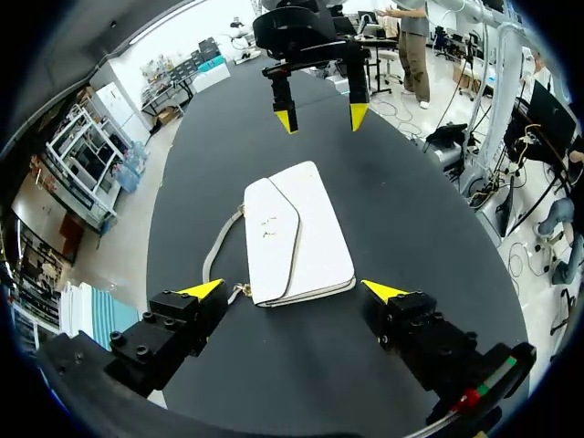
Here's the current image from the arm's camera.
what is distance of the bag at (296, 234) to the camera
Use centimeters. around 25.6cm
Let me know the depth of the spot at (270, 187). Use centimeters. around 31.3cm
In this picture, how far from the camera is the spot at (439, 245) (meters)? around 0.237m
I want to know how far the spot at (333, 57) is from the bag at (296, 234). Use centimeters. around 23.3cm
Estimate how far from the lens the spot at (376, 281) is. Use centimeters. around 24.5cm
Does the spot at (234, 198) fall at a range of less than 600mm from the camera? yes
